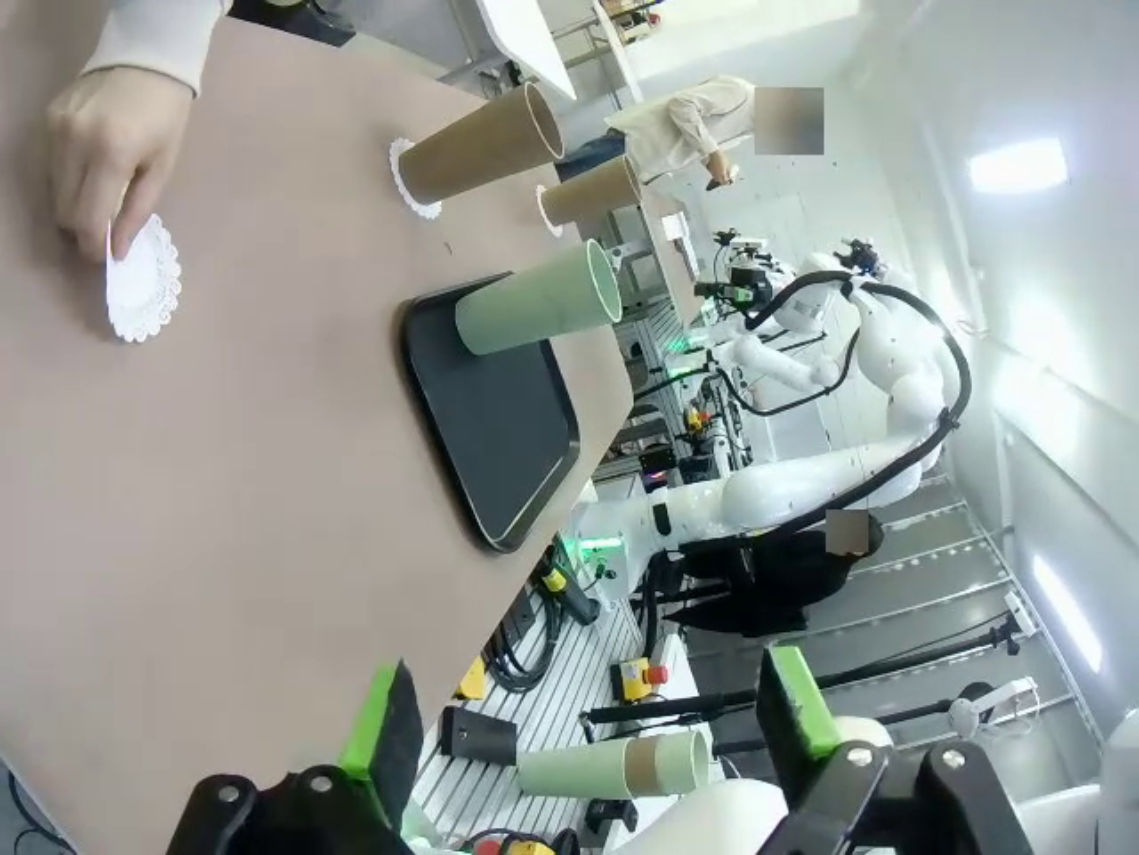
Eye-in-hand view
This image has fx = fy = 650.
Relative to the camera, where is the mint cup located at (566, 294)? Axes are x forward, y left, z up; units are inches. (23.8, 0.1, 5.1)
